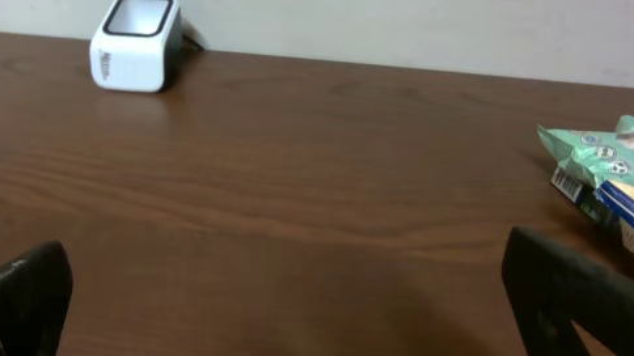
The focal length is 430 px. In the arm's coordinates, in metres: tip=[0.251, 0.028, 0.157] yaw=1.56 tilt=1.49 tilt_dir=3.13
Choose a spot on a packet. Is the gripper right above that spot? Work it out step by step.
Packet: pixel (626, 155)
Spot straight below the gripper: below the image
Offset right in the image ≈ 0.286 m
Offset up in the image ≈ 0.221 m
Image right, in the arm's axes = (cos(yaw), sin(yaw)) = (cos(1.56), sin(1.56)) = (0.011, 1.000)
Image up, in the arm's axes = (-sin(yaw), cos(yaw)) = (-1.000, 0.011)
Move = offset right * image right + offset up * image up = 0.286 * (0.011, 1.000) + 0.221 * (-1.000, 0.011) = (-0.218, 0.288) m
Target = tip + move = (0.251, 0.028) + (-0.218, 0.288) = (0.033, 0.316) m
Length of the move = sqrt((-0.218)^2 + 0.288^2) = 0.361 m
Lined up (within 0.02 m)? 0.361 >= 0.02, so no
